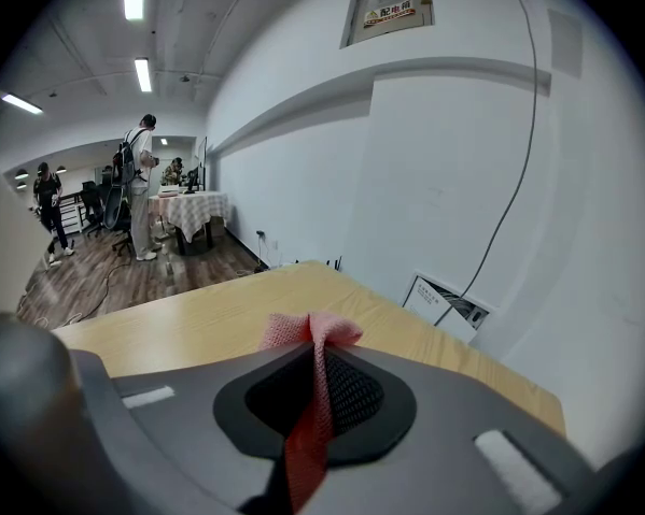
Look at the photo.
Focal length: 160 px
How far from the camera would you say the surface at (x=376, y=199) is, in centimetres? Maybe 61.5 centimetres.
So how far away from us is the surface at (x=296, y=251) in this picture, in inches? That's 48.6 inches.
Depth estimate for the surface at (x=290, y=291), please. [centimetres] Close to 27.5 centimetres.
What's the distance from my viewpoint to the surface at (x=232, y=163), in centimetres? Depth: 192.6 centimetres.
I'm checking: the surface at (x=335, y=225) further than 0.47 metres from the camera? Yes.
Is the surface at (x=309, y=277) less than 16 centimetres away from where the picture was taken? No.
